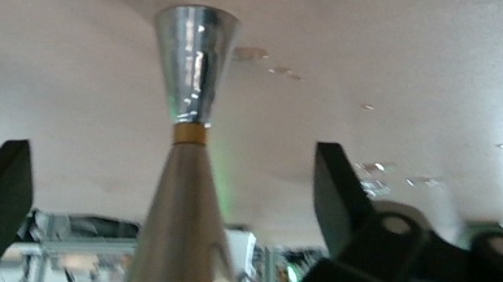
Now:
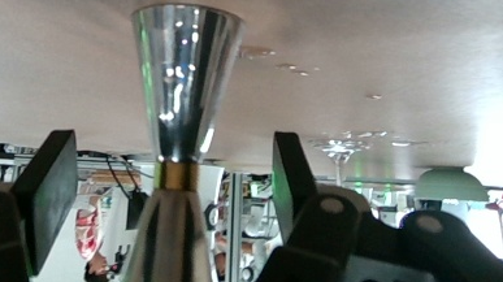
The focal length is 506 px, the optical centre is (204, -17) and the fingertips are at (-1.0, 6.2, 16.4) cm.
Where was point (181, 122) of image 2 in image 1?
[190, 86]
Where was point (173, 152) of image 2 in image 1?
[184, 115]
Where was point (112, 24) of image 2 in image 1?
[137, 32]
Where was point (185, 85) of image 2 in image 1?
[194, 57]
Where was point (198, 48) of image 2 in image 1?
[203, 38]
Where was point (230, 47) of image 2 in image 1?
[229, 42]
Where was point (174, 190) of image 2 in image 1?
[183, 143]
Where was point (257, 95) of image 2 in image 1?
[267, 113]
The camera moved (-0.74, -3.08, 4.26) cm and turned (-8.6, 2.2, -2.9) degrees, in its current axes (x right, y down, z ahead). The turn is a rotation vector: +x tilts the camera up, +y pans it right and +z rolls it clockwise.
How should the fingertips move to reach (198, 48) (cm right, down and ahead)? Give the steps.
In image 1: (203, 38)
Lens distortion: small
Without the rotation = (203, 38) rotated by (8.6, -2.2, 2.9) degrees = (183, -39)
Parallax in y = -39 - 48 = -87 px
Pixels from centre = -39 - (-17) = -22 px
Depth = (focal length * move down - pixels from centre * move ahead) / parallax = (506 * (-3.08) - (-22) * 4.26) / (-87) = (-1558.48 - (-93.72)) / (-87) = -1464.76 / (-87) = 16.8 cm
Right of the camera = (x - centre x) * depth / focal length = (198 - 204) * 16.8 / 506 = -0.2 cm
Down from the camera = (y - centre y) * depth / focal length = (48 - (-17)) * 16.8 / 506 = 2.2 cm
From the fingertips = (right, down, depth) - fingertips = (-0.2, 2.2, 16.8) - (-1.0, 6.2, 16.4) = (0.8, -4.0, 0.4) cm
Would closing now pinch that exact spot? no
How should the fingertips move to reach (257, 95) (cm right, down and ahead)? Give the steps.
In image 1: (267, 113)
Lens distortion: small
Without the rotation = (267, 113) rotated by (8.6, -2.2, 2.9) degrees = (241, 37)
Parallax in y = 37 - 95 = -58 px
Pixels from centre = 37 - (-17) = 54 px
Depth = (focal length * move down - pixels from centre * move ahead) / parallax = (506 * (-3.08) - 54 * 4.26) / (-58) = (-1558.48 - 230.04) / (-58) = -1788.52 / (-58) = 30.8 cm
Right of the camera = (x - centre x) * depth / focal length = (257 - 204) * 30.8 / 506 = 3.2 cm
Down from the camera = (y - centre y) * depth / focal length = (95 - (-17)) * 30.8 / 506 = 6.8 cm
From the fingertips = (right, down, depth) - fingertips = (3.2, 6.8, 30.8) - (-1.0, 6.2, 16.4) = (4.2, 0.6, 14.4) cm
Would closing now pinch that exact spot? no
